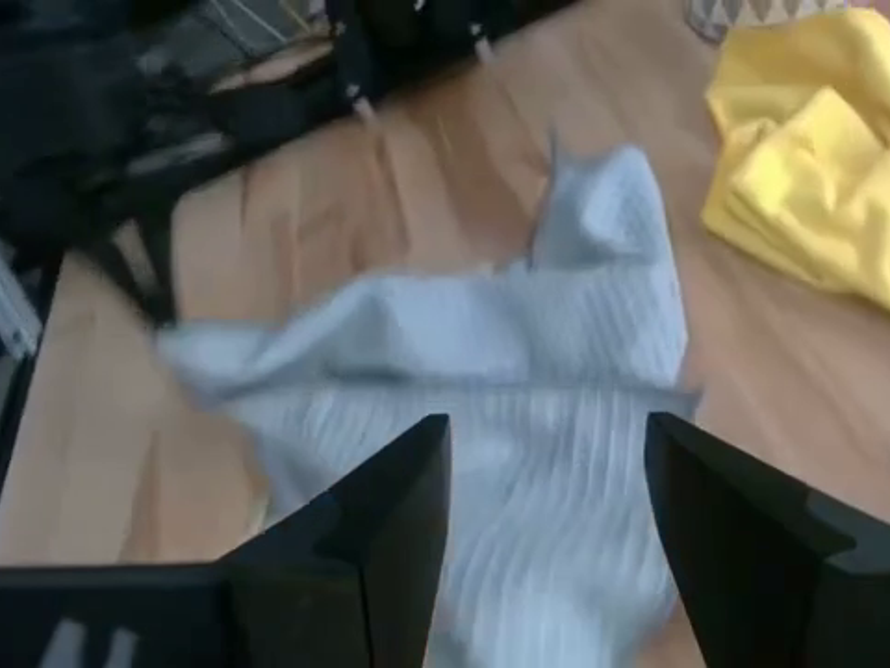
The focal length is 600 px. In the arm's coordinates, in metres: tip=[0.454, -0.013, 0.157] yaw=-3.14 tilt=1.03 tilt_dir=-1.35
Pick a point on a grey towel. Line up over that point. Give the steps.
Grey towel: at (488, 373)
Where the gripper would land: (664, 615)
Offset right in the image ≈ -0.068 m
Offset up in the image ≈ 0.115 m
Image right, in the arm's axes = (cos(yaw), sin(yaw)) = (cos(-3.14), sin(-3.14)) = (-1.000, -0.002)
Image up, in the arm's axes = (-sin(yaw), cos(yaw)) = (0.002, -1.000)
Move = offset right * image right + offset up * image up = -0.068 * (-1.000, -0.002) + 0.115 * (0.002, -1.000) = (0.068, -0.115) m
Goal = tip + move = (0.454, -0.013) + (0.068, -0.115) = (0.522, -0.128) m
Distance to move = sqrt(0.068^2 + (-0.115)^2) = 0.134 m
Already lined up (within 0.02 m)? 0.134 >= 0.02, so no
